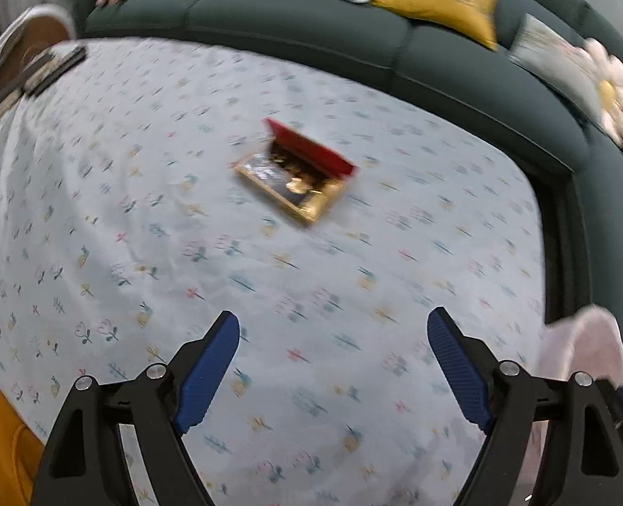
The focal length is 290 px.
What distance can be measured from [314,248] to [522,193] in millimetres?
317

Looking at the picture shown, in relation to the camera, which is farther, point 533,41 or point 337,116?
point 533,41

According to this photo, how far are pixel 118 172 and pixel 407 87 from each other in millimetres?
726

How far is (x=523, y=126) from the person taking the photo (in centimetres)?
59.1

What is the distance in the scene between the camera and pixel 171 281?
8.85 inches

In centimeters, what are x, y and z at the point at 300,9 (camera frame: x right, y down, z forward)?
(-4.6, -69.1, 59.4)

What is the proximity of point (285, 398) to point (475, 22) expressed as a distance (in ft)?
3.479

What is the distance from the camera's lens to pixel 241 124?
30.5 centimetres

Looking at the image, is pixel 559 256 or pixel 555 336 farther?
pixel 559 256

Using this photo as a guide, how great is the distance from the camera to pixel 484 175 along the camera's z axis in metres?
0.322

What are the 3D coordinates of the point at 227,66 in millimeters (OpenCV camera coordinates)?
(-134, -281, 354)

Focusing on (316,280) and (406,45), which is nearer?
(316,280)

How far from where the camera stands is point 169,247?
236 millimetres

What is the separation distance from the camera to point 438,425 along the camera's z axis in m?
0.197

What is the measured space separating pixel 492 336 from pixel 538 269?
125mm

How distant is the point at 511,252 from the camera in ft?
0.906

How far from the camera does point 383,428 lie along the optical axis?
0.195m

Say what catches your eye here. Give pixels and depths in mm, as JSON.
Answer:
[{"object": "open red box", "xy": [300, 174], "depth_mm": 267}]
